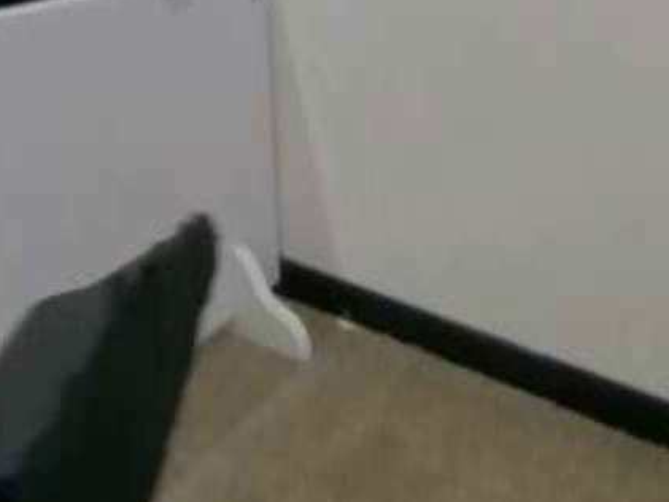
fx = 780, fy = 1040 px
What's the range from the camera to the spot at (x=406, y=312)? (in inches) It's 47 in away.
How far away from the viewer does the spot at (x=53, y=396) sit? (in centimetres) Maybe 9 cm.
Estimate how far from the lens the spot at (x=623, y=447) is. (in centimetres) Approximately 101 cm.
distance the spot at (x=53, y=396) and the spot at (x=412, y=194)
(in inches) Close to 42 in.
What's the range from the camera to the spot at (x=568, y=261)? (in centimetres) About 102 cm from the camera.
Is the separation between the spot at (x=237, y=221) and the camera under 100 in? Yep.
